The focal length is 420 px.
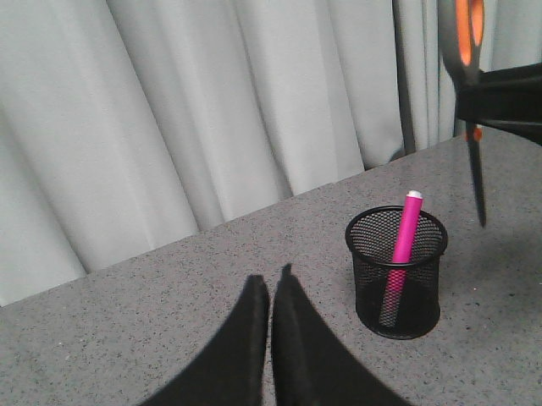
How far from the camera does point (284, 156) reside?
62.3 centimetres

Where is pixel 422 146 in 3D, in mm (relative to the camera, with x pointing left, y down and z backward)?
(-261, -68, -727)

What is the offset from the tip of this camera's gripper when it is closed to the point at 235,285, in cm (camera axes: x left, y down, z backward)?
(4.3, 8.6, -38.3)

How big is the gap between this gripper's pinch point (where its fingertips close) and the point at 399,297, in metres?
0.288

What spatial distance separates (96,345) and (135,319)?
0.149 ft

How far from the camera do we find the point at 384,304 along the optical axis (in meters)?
0.386

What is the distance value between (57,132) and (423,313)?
1.476ft

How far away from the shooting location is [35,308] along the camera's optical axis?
518 millimetres

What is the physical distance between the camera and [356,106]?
26.24 inches

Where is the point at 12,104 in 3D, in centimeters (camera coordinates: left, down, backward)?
(29.3, -9.2, -47.7)

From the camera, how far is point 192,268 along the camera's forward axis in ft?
1.766

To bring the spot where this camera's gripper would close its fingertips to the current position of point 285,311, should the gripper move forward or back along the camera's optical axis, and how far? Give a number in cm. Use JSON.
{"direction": "back", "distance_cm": 2.6}

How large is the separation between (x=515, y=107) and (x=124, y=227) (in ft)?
1.582

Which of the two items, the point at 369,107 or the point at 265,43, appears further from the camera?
the point at 369,107

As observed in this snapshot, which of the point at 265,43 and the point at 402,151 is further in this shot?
the point at 402,151

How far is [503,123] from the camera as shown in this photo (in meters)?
0.263

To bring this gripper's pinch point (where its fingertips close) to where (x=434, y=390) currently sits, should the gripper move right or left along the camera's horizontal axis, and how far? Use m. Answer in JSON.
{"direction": "right", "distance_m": 0.136}

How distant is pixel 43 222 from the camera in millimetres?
514

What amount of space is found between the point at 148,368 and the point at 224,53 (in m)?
0.364

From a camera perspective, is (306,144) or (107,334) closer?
(107,334)

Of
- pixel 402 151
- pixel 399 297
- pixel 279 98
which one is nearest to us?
pixel 399 297

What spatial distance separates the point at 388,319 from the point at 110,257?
0.392 meters

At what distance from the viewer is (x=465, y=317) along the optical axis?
40.8 cm

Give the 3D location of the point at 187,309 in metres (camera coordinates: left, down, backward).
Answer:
(0.096, 0.141, -0.479)

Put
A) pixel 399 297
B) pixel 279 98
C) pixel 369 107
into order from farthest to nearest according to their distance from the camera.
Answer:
pixel 369 107
pixel 279 98
pixel 399 297

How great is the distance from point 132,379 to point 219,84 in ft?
1.120

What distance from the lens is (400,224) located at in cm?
39.1
